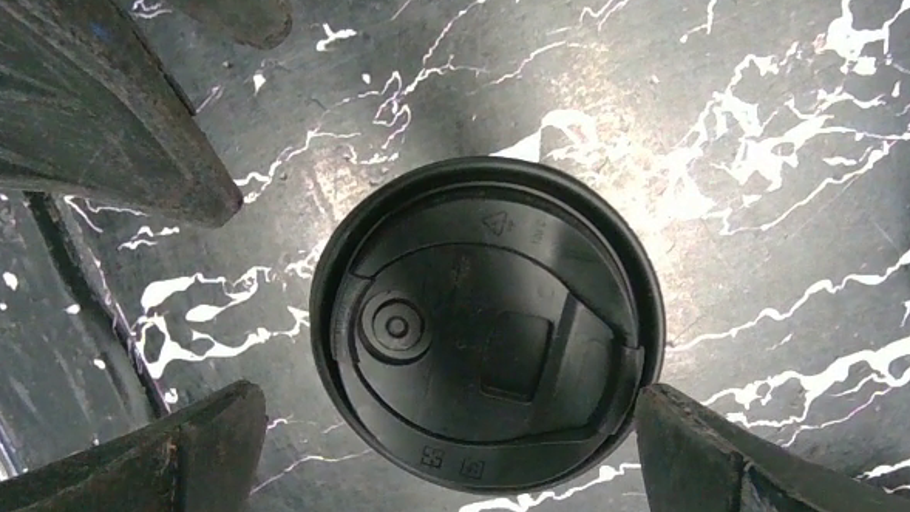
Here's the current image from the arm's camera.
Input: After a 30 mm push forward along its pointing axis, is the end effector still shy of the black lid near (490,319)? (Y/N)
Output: N
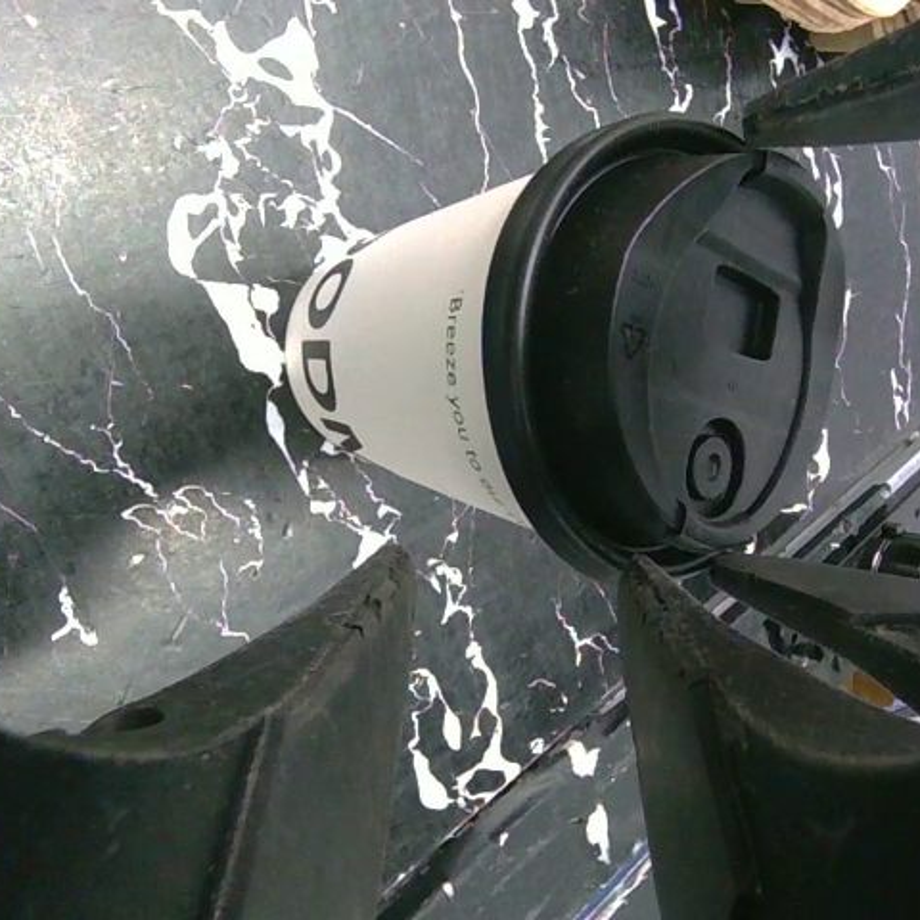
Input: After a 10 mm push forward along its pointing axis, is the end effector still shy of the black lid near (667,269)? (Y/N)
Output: Y
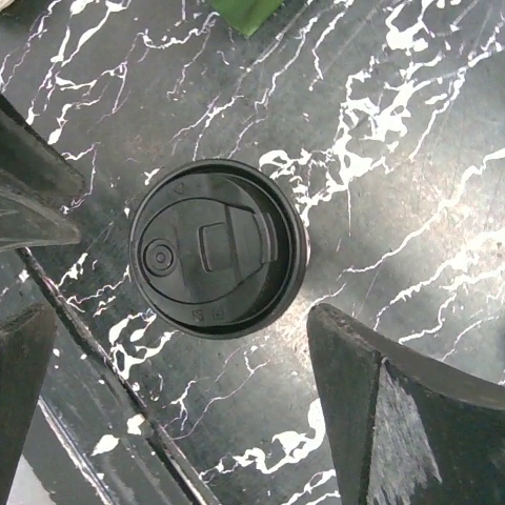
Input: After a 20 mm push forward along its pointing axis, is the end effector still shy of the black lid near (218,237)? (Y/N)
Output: Y
